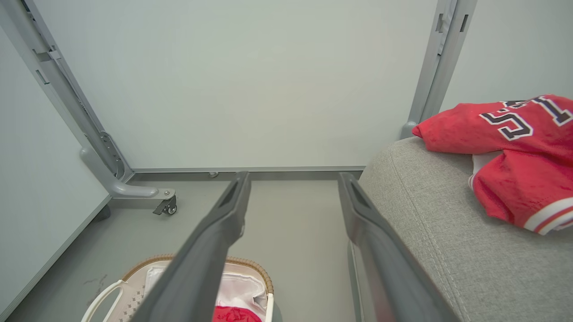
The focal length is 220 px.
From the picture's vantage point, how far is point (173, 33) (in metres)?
0.533

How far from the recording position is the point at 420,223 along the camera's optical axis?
252 mm

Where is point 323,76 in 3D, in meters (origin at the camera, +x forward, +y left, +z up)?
(0.575, -0.099, 0.222)

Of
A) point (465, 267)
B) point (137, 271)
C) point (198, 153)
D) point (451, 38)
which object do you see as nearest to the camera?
point (465, 267)

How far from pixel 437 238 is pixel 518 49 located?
0.594m

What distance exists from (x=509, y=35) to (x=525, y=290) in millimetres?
607

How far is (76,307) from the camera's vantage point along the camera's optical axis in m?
0.509

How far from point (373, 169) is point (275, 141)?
0.381 m

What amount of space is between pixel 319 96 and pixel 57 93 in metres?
0.704

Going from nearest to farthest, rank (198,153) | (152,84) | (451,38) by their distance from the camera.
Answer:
(451,38)
(152,84)
(198,153)

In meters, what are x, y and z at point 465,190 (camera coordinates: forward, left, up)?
(0.255, -0.213, -0.035)

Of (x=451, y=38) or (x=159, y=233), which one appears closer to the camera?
(x=451, y=38)

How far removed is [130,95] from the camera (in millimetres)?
641

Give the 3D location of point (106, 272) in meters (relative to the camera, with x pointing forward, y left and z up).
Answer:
(0.579, 0.490, -0.307)

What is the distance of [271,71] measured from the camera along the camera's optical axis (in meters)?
0.577

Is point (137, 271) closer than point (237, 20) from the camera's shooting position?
Yes

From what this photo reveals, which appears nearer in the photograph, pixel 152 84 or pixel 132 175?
pixel 152 84

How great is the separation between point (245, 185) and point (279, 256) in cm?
54.0

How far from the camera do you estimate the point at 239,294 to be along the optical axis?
44.2 centimetres

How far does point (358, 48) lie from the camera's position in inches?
20.93

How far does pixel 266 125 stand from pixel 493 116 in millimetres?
529

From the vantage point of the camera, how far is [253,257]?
584 millimetres

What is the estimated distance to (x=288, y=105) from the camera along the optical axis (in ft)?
2.068
